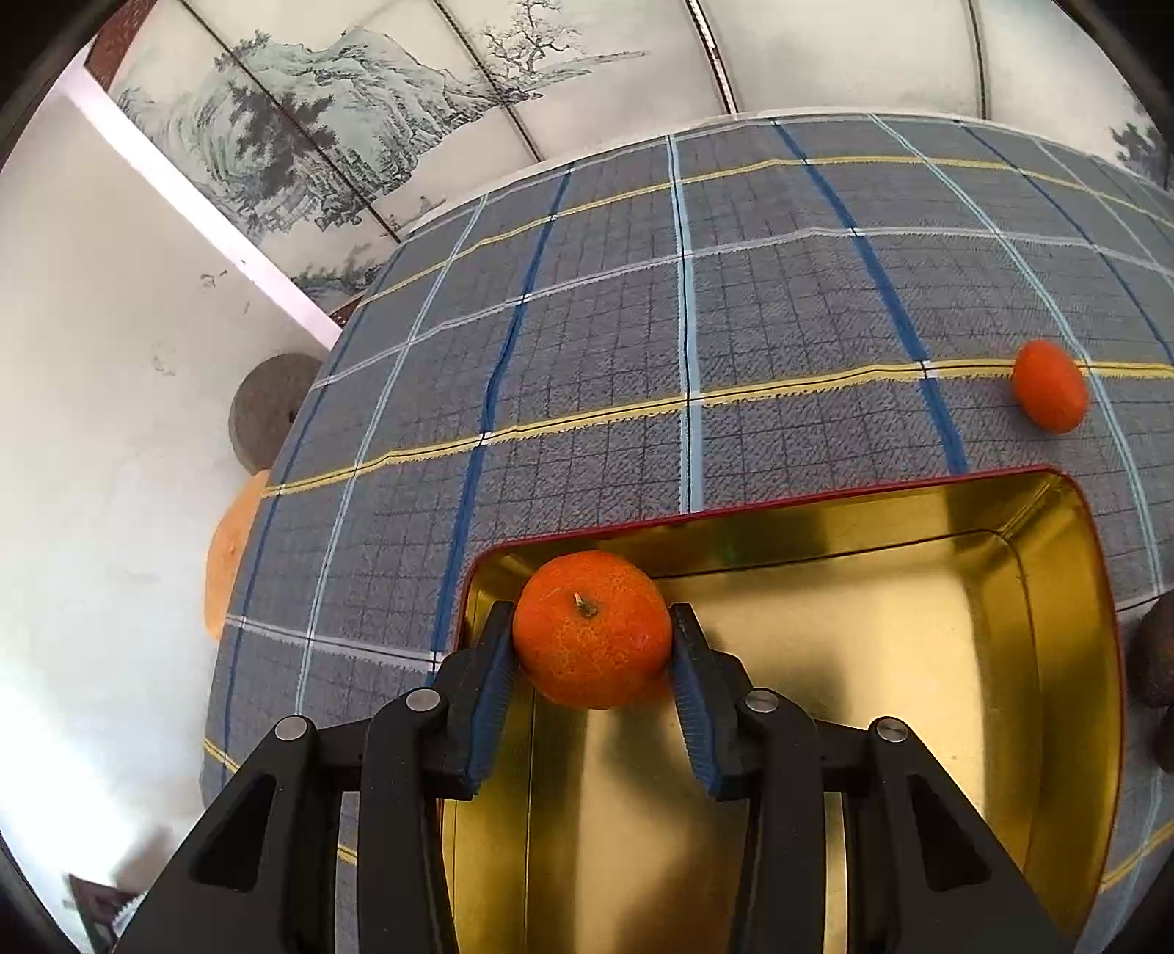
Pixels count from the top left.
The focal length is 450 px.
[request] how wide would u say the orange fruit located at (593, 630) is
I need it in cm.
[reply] About 3.6 cm across.
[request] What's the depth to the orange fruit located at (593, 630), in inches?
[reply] Looks like 3.7 in.
